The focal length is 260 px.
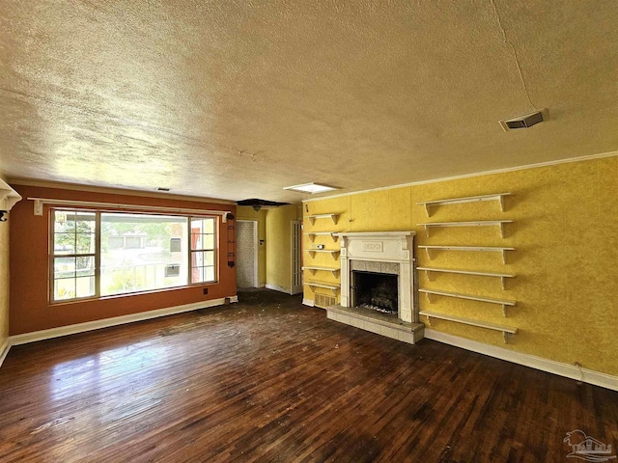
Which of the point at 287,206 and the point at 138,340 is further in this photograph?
the point at 287,206

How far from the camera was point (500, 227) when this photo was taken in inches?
131

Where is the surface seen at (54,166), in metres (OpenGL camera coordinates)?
(-3.08, 0.79, -3.21)

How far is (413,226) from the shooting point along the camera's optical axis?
4277mm

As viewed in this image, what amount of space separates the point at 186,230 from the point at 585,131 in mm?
6244

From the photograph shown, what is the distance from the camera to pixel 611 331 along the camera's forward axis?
273 centimetres

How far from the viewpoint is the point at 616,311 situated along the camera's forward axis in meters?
2.71

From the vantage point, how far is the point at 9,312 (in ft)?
12.7

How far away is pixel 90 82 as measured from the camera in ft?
4.75

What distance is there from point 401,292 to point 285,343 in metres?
2.00

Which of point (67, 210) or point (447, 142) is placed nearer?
point (447, 142)

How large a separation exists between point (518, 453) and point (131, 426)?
299 centimetres

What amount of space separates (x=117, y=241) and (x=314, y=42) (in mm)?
5308

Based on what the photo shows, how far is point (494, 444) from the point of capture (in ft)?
6.61

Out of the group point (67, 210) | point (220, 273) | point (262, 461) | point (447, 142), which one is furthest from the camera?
point (220, 273)

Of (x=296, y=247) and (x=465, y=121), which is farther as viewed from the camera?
(x=296, y=247)

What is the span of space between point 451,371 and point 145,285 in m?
5.39

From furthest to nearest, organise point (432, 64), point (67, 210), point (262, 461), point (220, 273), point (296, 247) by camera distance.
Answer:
point (296, 247), point (220, 273), point (67, 210), point (262, 461), point (432, 64)

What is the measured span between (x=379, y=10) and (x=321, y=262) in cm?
505

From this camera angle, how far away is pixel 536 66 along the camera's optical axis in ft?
4.36

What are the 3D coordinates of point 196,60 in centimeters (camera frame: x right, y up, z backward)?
(-54, 83, -128)

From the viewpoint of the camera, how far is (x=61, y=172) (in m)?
3.50

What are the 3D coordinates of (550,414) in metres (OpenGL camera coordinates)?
(2.14, -1.62, -2.34)
